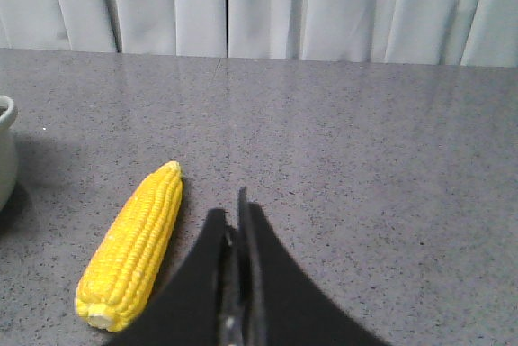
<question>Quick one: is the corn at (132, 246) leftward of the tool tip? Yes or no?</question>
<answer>yes</answer>
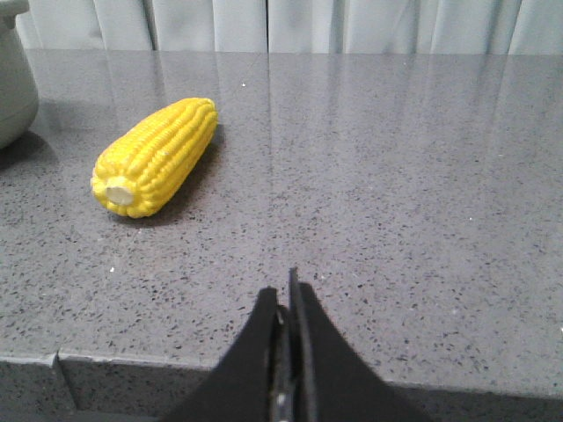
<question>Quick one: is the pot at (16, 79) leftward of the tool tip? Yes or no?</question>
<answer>yes</answer>
